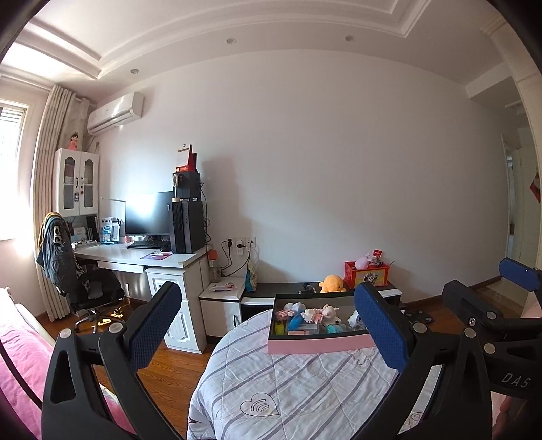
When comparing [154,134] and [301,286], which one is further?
[154,134]

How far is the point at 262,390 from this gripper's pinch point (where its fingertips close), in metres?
0.346

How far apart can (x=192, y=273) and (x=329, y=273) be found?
1.082 meters

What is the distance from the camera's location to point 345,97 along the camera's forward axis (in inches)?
60.91

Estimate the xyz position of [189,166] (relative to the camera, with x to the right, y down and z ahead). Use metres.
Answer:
(-0.572, -0.421, 1.440)

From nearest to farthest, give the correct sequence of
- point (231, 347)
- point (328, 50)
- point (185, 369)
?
point (231, 347) < point (185, 369) < point (328, 50)

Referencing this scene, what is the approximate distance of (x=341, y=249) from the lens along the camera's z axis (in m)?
1.643

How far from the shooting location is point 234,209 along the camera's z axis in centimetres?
169.4

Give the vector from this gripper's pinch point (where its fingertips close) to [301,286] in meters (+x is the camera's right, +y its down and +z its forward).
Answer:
(0.281, 0.470, 1.449)

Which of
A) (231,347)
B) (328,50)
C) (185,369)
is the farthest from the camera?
(328,50)

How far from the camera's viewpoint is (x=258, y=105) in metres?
1.621

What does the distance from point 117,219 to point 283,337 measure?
214.5 cm

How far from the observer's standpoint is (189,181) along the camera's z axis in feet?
4.680

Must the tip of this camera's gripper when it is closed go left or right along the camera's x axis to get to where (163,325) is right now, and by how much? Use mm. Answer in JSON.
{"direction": "left", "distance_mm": 51}

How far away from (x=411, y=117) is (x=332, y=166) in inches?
42.01

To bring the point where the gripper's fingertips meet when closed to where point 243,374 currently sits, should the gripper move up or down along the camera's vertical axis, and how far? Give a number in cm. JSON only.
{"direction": "down", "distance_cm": 29.0}

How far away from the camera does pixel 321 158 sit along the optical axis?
1.609 m

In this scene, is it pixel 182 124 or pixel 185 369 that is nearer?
pixel 185 369

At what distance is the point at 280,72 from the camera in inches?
62.06

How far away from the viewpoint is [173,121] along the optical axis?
1696 mm

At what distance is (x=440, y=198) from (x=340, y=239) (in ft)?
3.915

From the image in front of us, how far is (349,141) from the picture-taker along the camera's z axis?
5.178 feet

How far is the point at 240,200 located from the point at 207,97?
1050mm

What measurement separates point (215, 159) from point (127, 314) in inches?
72.37

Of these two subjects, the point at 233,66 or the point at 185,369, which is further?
the point at 233,66

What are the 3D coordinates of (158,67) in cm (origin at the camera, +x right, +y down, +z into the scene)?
(-115.6, -166.4, 153.9)

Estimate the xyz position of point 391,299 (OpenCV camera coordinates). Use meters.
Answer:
(0.924, 0.562, 1.258)
